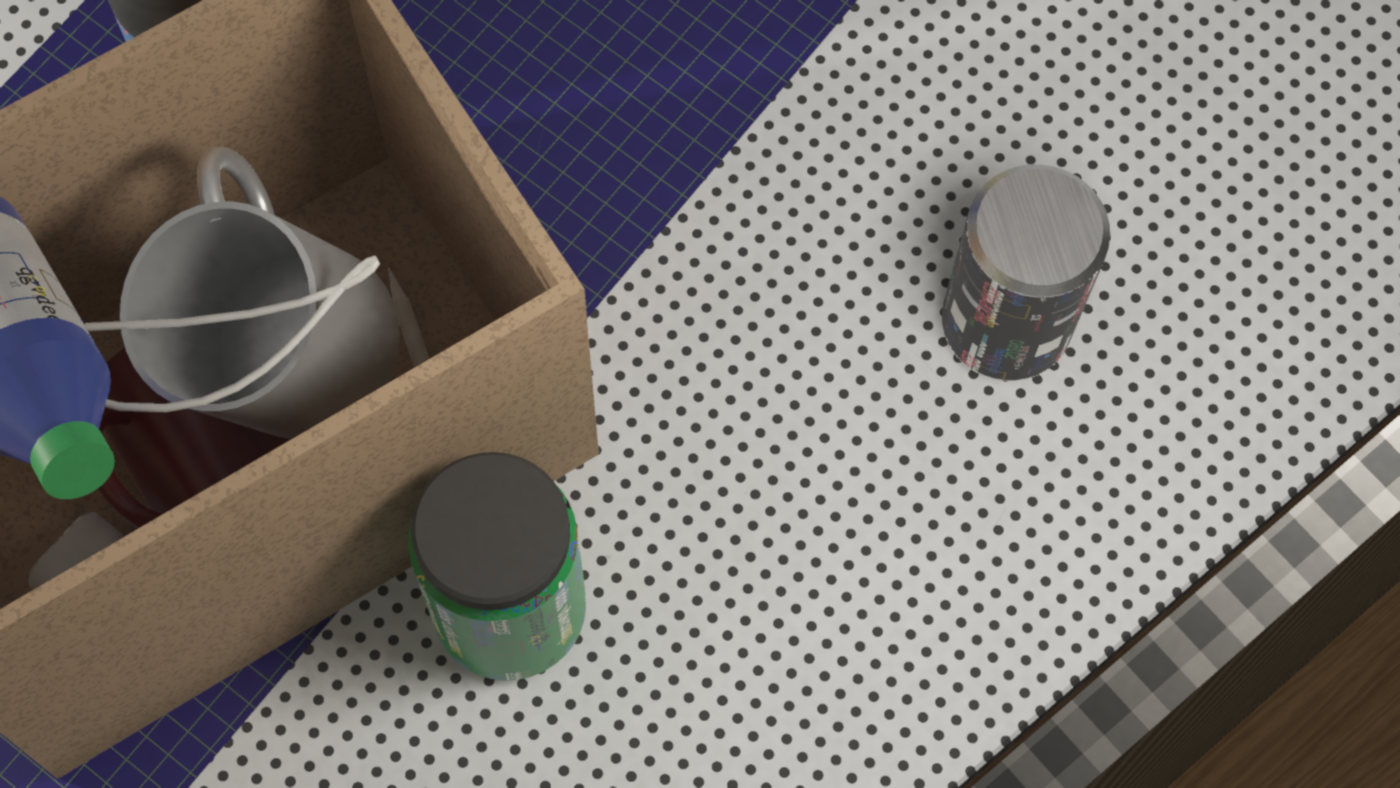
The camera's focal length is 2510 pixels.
[INFO] line length pixel column 552, row 150 to the can at pixel column 1024, row 271: 27.9 cm
[INFO] camera-to-jar at pixel column 499, row 565 distance: 107.3 cm
[INFO] range pixel column 11, row 91 to the mug at pixel column 249, row 274: 22.7 cm
[INFO] camera range to pixel column 11, row 91: 130.0 cm
[INFO] pixel column 166, row 271 depth value: 109.9 cm
[INFO] pixel column 122, row 596 ↔ the jar at pixel column 499, row 565 distance: 15.8 cm
